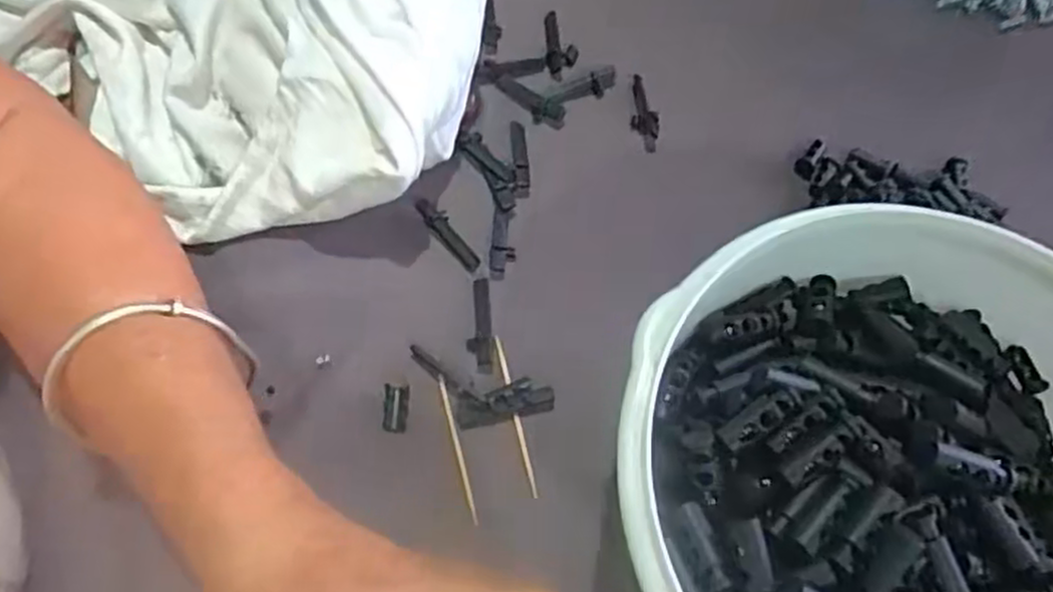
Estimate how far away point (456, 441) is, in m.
0.272
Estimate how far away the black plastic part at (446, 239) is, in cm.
30.6
